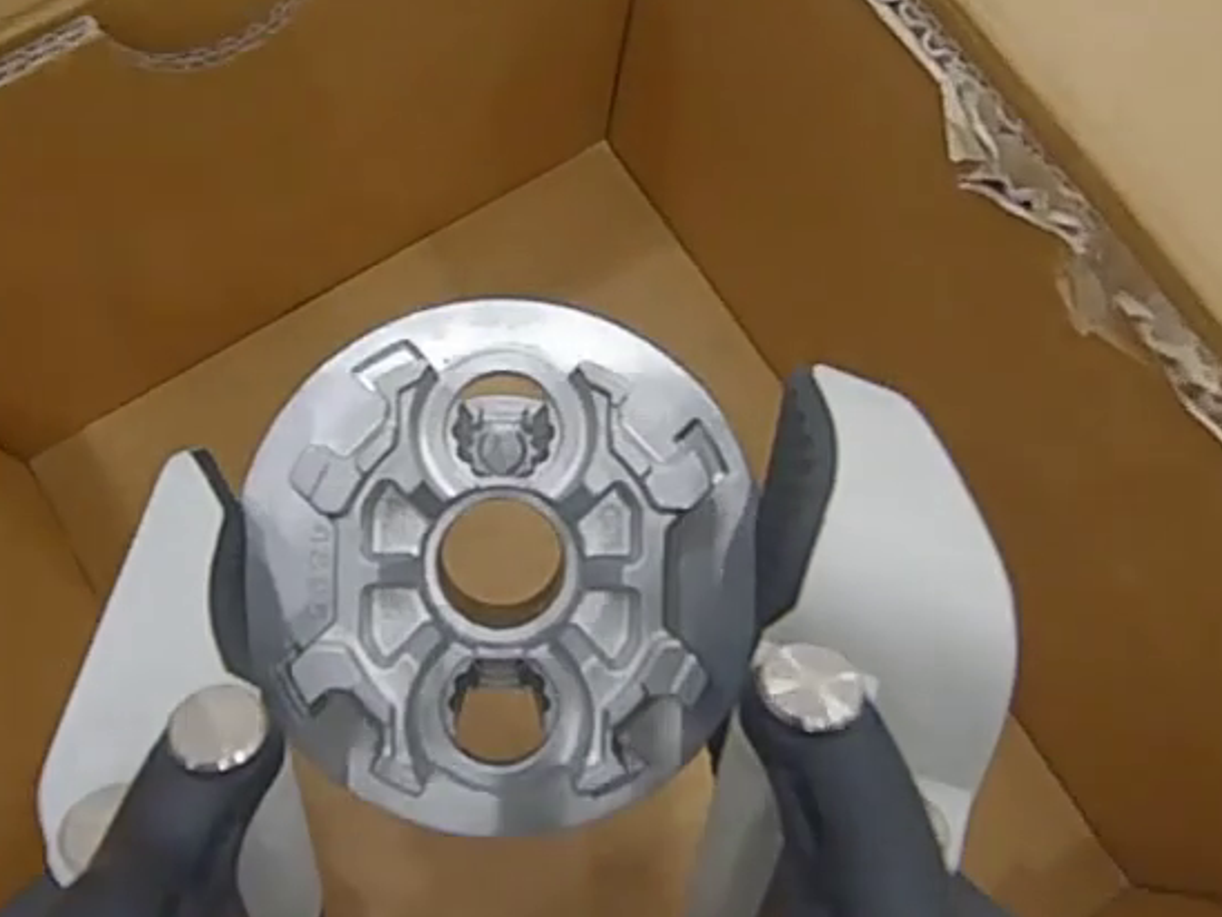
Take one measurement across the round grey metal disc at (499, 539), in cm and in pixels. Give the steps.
Physical size ≈ 5.8 cm
Edge pixels: (490, 300), (512, 835)
Size in pixels = √((512 - 490)² + (835 - 300)²) = 535 px
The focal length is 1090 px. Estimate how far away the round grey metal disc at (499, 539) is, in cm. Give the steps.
Distance from the camera = focal length × physical size / size in pixels = 1090 × 5.8 / 535 = 11.8 cm
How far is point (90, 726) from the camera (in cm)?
9.2
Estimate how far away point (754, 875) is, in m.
0.09
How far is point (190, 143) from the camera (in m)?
0.26
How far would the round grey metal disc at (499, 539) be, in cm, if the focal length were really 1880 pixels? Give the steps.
Distance from the camera = focal length × physical size / size in pixels = 1880 × 5.8 / 535 = 20.4 cm
